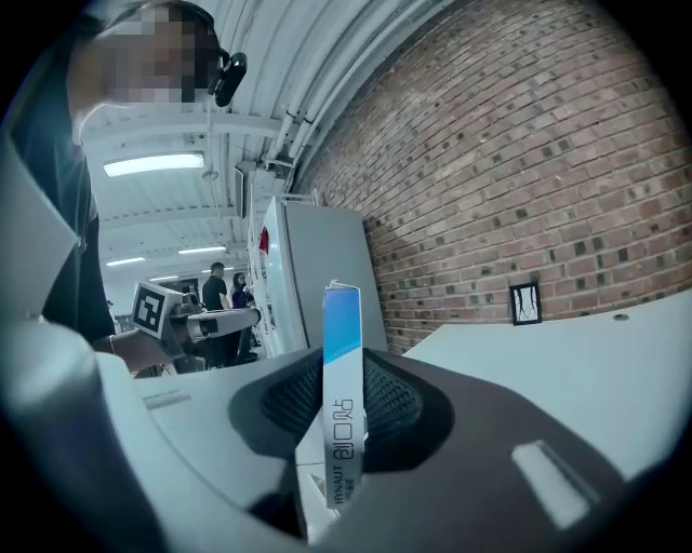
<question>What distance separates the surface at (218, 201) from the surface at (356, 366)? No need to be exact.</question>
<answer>About 342 cm</answer>
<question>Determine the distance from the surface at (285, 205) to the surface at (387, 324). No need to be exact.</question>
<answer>About 95 cm</answer>
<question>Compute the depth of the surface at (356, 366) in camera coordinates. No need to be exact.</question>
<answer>About 9 cm</answer>
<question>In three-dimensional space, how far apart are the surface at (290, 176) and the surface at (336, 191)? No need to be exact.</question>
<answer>About 93 cm</answer>
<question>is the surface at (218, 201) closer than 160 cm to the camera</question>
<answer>Nope</answer>
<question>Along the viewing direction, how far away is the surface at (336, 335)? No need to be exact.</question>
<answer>About 10 cm</answer>
